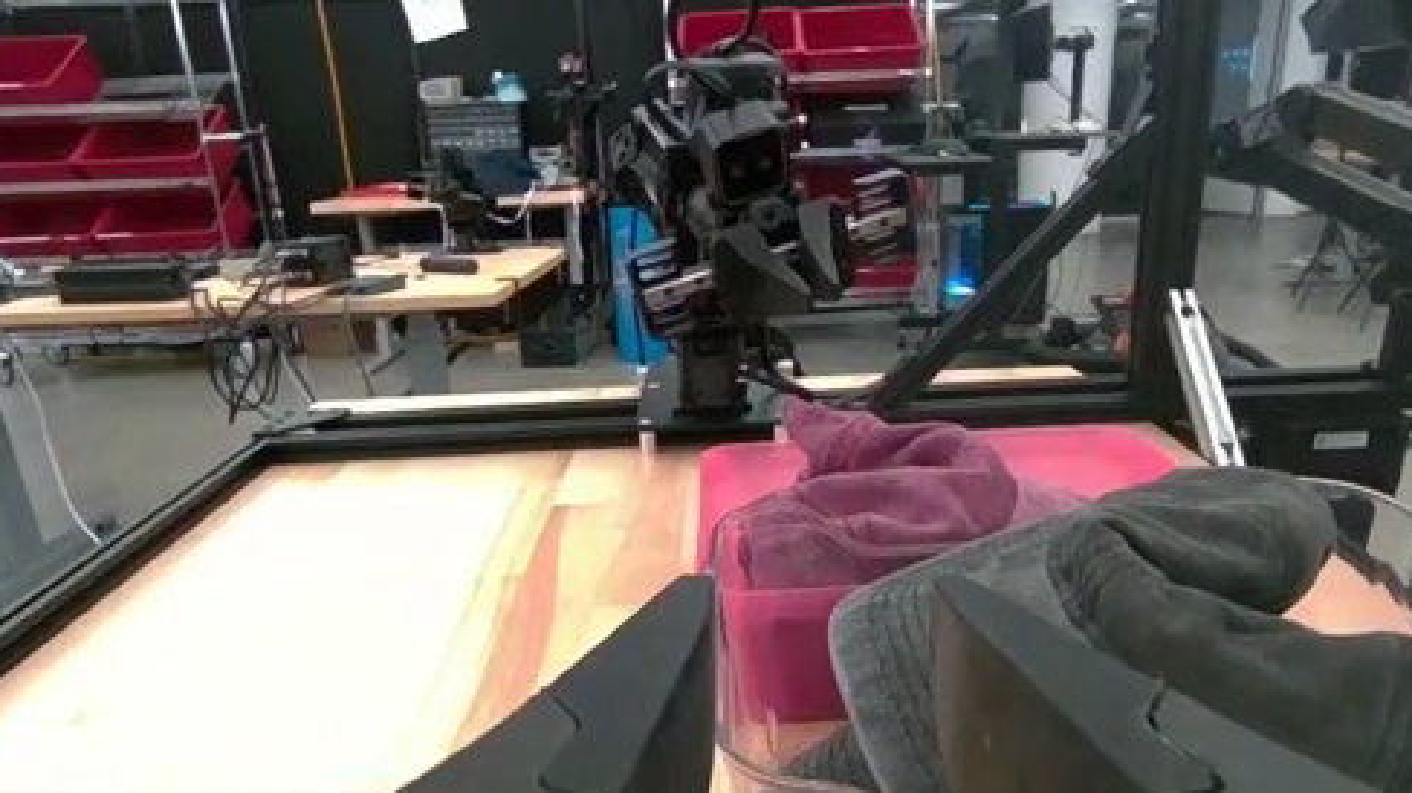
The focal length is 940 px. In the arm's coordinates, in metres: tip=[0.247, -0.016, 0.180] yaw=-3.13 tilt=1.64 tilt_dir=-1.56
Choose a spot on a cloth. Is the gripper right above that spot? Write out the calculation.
Cloth: pixel (1170, 568)
Going straight down, the gripper lands: below the image
Offset right in the image ≈ 0.119 m
Offset up in the image ≈ 0.172 m
Image right, in the arm's axes = (cos(yaw), sin(yaw)) = (cos(-3.13), sin(-3.13)) = (-1.000, -0.012)
Image up, in the arm's axes = (-sin(yaw), cos(yaw)) = (0.012, -1.000)
Move = offset right × image right + offset up × image up = 0.119 × (-1.000, -0.012) + 0.172 × (0.012, -1.000) = (-0.117, -0.173) m
Target = tip + move = (0.247, -0.016) + (-0.117, -0.173) = (0.130, -0.189) m
Distance to move = √((-0.117)² + (-0.173)²) = 0.209 m
Lined up (within 0.02 m)? 0.209 ≥ 0.02, so no
